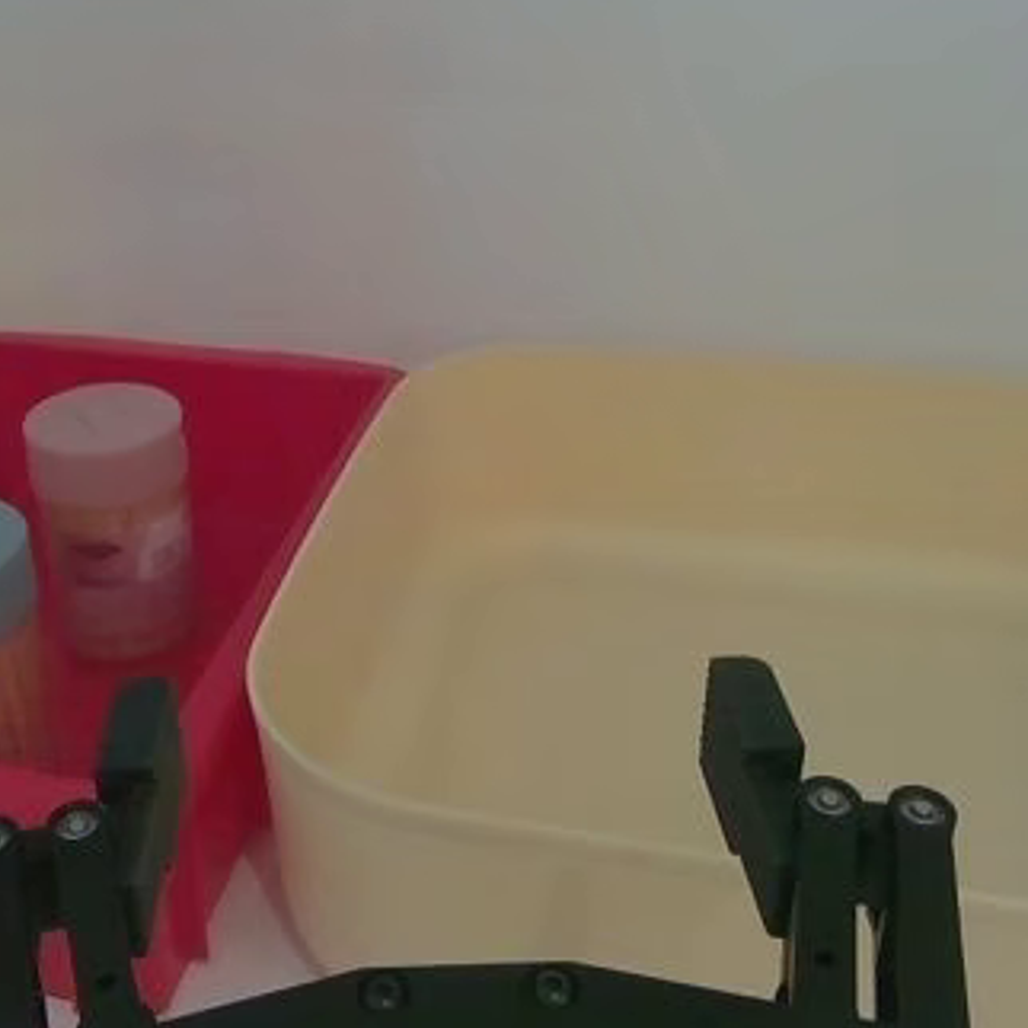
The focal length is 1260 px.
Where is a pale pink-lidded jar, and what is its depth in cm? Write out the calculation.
Pixel: (110, 461)
Endpoints: (96, 384), (138, 656)
Span in the image = √((138 − 96)² + (656 − 384)²) = 275 px
Real span ≈ 8.3 cm
Depth = focal length × real span ÷ span in the image = 1260 × 8.3 ÷ 275 = 38.0 cm
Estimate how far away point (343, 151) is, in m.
0.471
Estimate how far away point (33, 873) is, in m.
0.144
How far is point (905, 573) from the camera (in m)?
0.409
